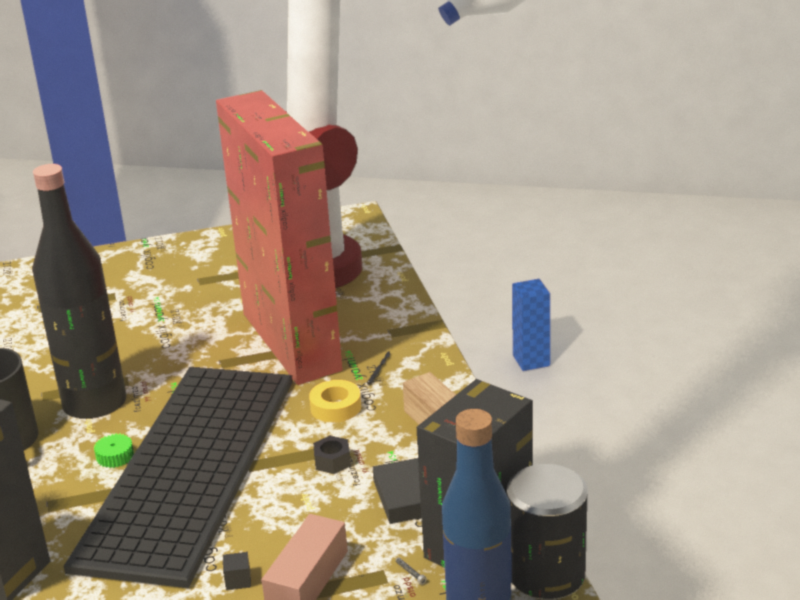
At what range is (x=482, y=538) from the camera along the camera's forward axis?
115.0 centimetres

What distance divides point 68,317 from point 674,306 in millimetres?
2135

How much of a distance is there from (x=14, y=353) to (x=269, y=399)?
291 millimetres

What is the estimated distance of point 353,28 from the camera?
383.8cm

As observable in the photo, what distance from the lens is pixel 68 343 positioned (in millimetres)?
1502

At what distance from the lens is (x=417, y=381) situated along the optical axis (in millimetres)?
1515

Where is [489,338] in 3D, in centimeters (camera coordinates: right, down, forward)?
(21.8, 9.4, 325.7)

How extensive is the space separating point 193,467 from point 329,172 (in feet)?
1.498

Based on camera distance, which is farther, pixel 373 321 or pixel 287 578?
pixel 373 321

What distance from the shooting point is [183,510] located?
137.6 centimetres

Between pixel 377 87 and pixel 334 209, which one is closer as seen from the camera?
pixel 334 209

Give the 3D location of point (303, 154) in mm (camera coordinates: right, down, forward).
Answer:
(-105, -158, 1455)

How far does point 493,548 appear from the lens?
115.9 cm

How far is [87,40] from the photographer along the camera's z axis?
288.7cm

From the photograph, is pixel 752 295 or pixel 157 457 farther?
pixel 752 295

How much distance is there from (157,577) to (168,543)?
0.044 meters

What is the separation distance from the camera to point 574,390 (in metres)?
3.049

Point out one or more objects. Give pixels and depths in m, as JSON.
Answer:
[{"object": "bottle", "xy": [75, 307], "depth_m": 1.479}, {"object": "bolt", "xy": [410, 570], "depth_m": 1.295}]
